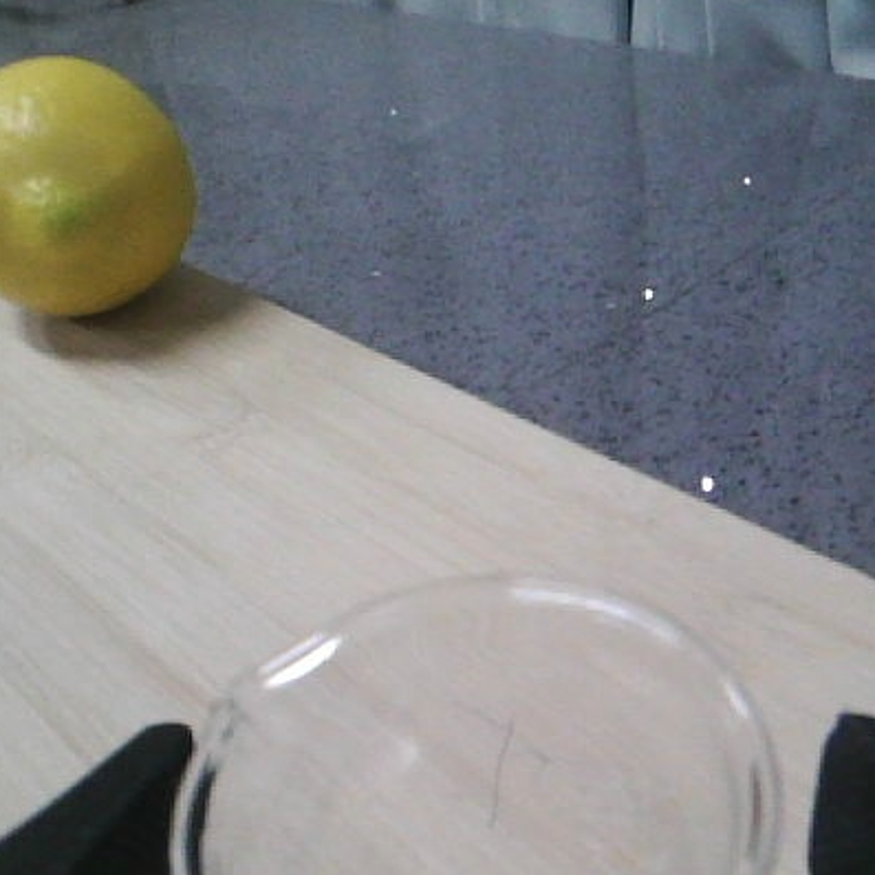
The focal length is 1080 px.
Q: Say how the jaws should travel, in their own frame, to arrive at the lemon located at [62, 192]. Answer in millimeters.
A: Left by 107 millimeters, up by 49 millimeters, forward by 170 millimeters.
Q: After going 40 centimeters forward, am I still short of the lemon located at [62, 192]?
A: No.
